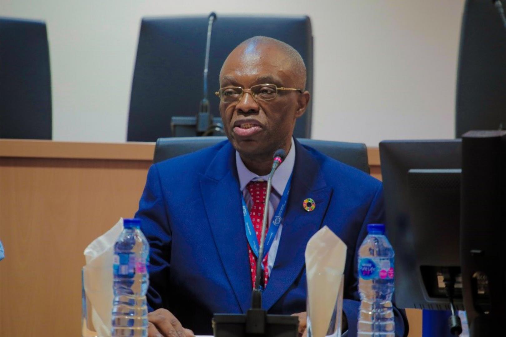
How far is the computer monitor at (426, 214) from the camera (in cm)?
458.4
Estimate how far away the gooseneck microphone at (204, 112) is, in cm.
574.1
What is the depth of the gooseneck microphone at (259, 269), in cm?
455.9
